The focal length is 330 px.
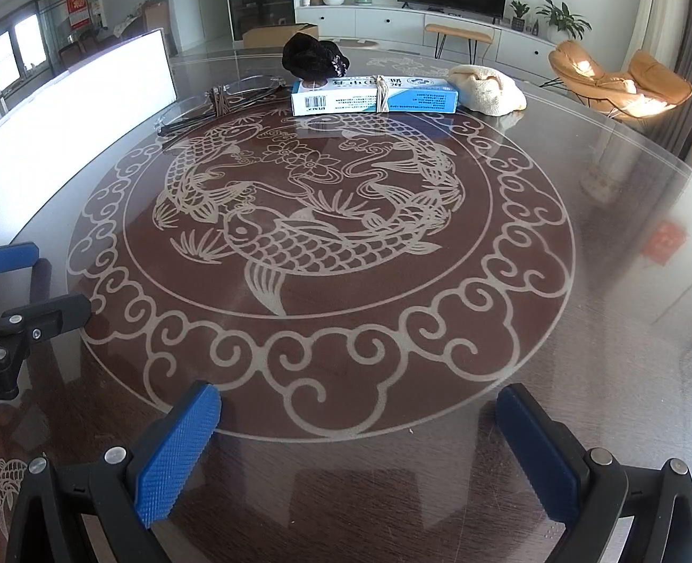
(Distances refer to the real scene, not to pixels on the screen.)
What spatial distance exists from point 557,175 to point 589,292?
114 millimetres

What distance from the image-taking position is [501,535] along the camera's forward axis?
77 mm

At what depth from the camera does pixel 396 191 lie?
182 mm

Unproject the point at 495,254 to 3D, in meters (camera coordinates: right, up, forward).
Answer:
(0.075, 0.014, 0.152)

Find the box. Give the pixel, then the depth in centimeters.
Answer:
[370,94], 23.6 centimeters

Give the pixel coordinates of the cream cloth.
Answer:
(489,88)

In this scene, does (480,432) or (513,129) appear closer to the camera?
(480,432)

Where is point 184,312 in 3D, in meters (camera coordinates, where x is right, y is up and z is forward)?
(-0.073, -0.013, 0.135)

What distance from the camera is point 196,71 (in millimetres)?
405

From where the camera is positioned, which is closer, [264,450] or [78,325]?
[264,450]

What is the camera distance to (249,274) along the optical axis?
147 millimetres

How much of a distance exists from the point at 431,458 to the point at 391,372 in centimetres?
3.6

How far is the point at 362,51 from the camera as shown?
0.411 meters

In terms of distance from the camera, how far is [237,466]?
0.315 ft

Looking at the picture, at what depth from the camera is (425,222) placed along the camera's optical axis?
166 mm

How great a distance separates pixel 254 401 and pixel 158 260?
0.098 meters

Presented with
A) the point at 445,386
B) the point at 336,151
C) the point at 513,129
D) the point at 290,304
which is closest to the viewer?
the point at 445,386

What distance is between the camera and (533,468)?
7.1cm

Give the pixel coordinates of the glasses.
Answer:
[224, 104]

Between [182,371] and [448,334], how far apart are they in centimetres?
11.0
